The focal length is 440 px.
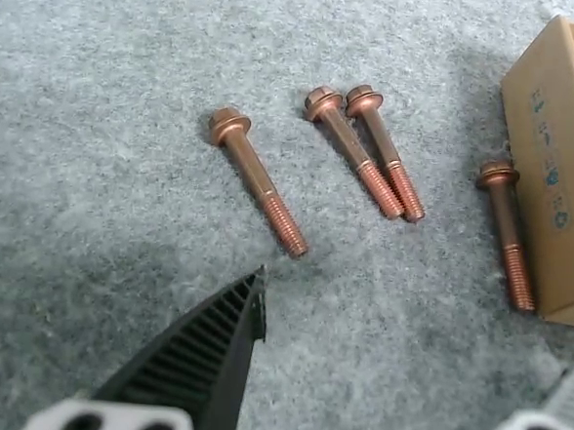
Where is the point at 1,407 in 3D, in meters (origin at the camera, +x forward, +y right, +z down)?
(0.148, -0.095, 0.064)

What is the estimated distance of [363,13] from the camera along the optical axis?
0.952 feet

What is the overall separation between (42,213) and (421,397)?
0.171 meters

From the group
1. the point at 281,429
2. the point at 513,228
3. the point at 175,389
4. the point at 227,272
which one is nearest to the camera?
the point at 175,389

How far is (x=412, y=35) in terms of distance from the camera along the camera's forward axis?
0.288m

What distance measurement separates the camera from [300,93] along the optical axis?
24.5 centimetres

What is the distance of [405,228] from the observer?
21.3cm

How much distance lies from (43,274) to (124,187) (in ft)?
0.159

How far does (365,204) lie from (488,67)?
0.147 meters

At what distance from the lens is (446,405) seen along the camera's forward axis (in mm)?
176

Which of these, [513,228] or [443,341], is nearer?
[443,341]

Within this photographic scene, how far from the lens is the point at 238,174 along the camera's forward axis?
212 millimetres

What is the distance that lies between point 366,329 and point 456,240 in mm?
68

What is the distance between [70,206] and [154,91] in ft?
0.247

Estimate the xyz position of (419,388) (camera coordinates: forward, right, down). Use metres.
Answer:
(0.177, 0.053, 0.070)

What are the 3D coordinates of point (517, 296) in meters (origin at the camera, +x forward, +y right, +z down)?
(0.200, 0.105, 0.037)

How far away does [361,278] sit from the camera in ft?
0.644

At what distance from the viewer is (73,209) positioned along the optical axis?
7.42 inches

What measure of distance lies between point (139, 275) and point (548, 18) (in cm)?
34.1

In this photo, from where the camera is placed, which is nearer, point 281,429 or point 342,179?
point 281,429

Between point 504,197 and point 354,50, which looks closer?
point 504,197

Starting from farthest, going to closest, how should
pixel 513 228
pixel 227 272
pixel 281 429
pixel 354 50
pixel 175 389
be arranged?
pixel 354 50 → pixel 513 228 → pixel 227 272 → pixel 281 429 → pixel 175 389

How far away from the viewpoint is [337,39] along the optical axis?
0.272 m
